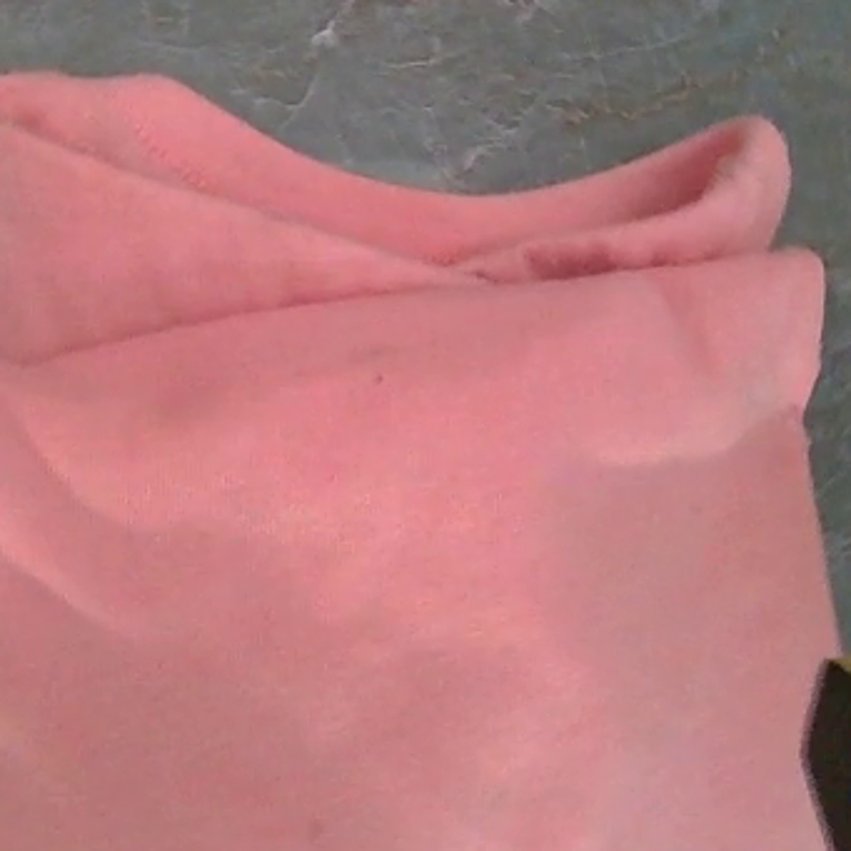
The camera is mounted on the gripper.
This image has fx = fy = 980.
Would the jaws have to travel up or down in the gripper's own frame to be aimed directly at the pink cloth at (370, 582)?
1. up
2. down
2
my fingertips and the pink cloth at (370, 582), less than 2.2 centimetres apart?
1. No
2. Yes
1
